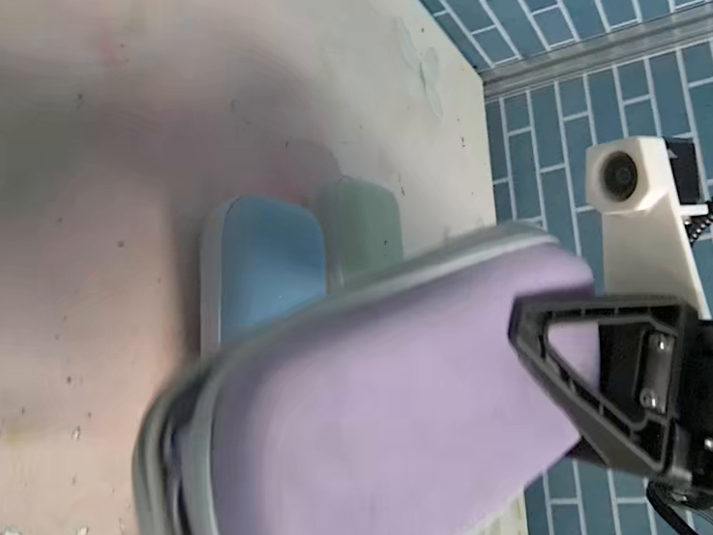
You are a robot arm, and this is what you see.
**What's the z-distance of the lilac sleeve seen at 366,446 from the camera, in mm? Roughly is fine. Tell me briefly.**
Somewhere near 189 mm.

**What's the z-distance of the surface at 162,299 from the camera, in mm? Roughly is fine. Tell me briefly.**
Somewhere near 330 mm.

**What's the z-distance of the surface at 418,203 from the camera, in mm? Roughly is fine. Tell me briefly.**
Somewhere near 613 mm.

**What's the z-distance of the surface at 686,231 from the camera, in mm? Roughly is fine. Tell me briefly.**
Somewhere near 271 mm.

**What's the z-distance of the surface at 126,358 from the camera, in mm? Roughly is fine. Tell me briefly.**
Somewhere near 308 mm.

